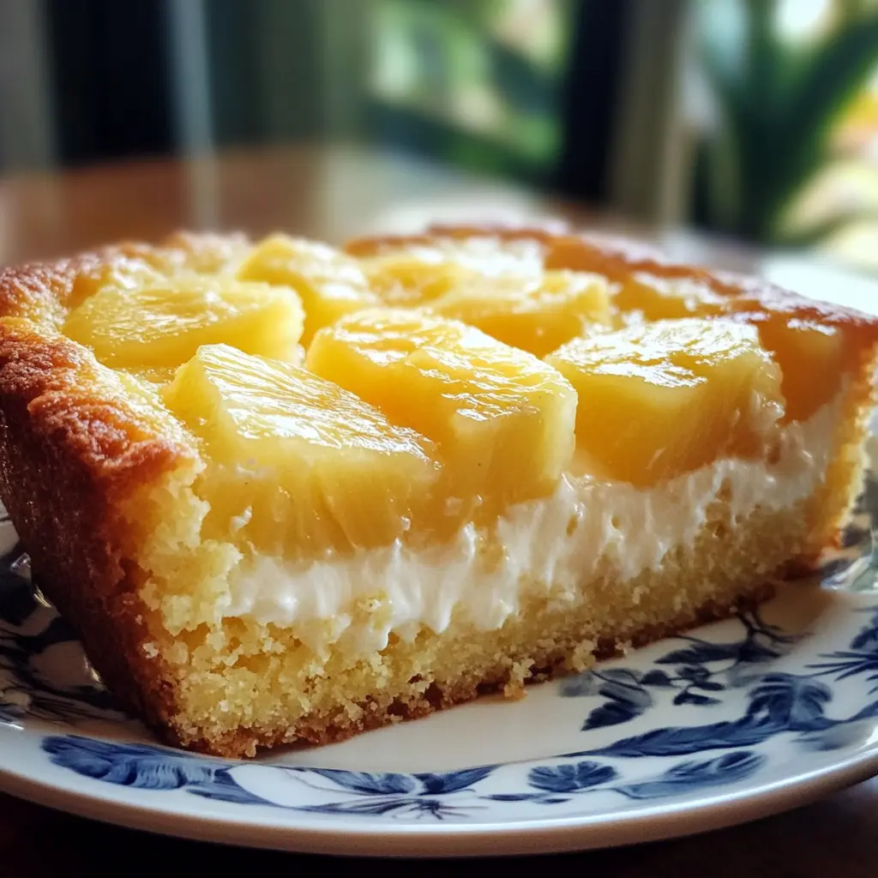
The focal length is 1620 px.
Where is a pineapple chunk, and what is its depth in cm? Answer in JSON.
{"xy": [298, 454], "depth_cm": 19.2}
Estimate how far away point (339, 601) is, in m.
0.199
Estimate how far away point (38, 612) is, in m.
0.213
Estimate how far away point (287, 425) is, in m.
0.194
